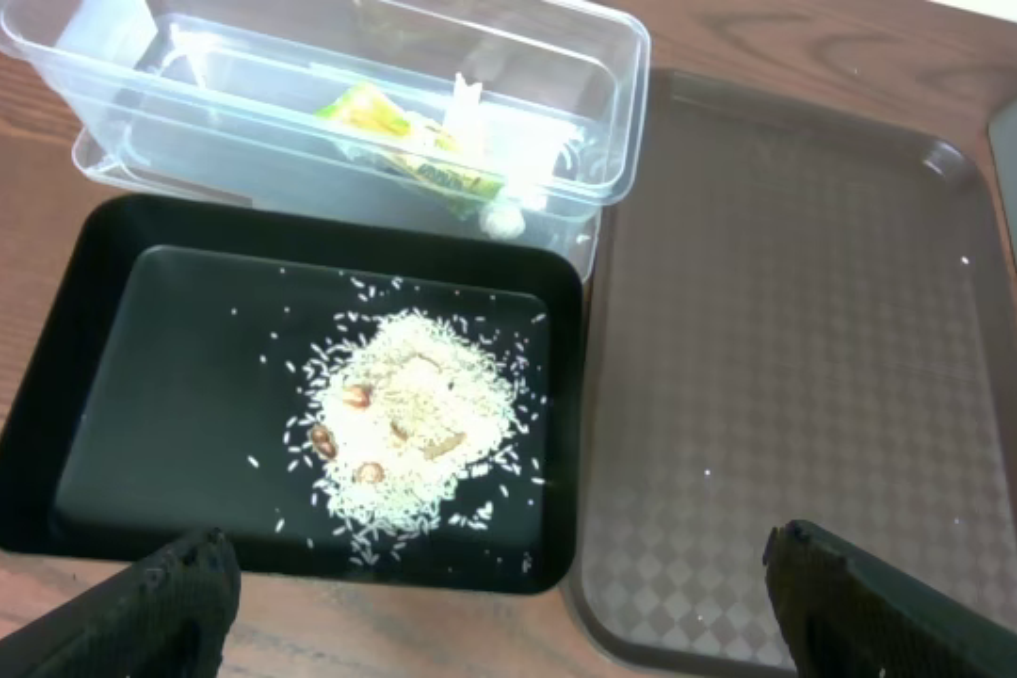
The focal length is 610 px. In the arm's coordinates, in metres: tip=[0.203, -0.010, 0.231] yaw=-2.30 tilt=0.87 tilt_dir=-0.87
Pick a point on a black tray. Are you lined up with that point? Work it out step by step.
Black tray: pixel (206, 285)
Spot straight below the gripper: (417, 585)
Offset right in the image ≈ -0.131 m
Offset up in the image ≈ 0.162 m
Image right, in the arm's axes = (cos(yaw), sin(yaw)) = (cos(-2.30), sin(-2.30)) = (-0.666, -0.746)
Image up, in the arm's axes = (-sin(yaw), cos(yaw)) = (0.746, -0.666)
Move = offset right * image right + offset up * image up = -0.131 * (-0.666, -0.746) + 0.162 * (0.746, -0.666) = (0.208, -0.010) m
New position = tip + move = (0.203, -0.010) + (0.208, -0.010) = (0.411, -0.020) m
Distance to move = sqrt(0.208^2 + (-0.010)^2) = 0.208 m
Lined up (within 0.02 m)? 0.208 >= 0.02, so no
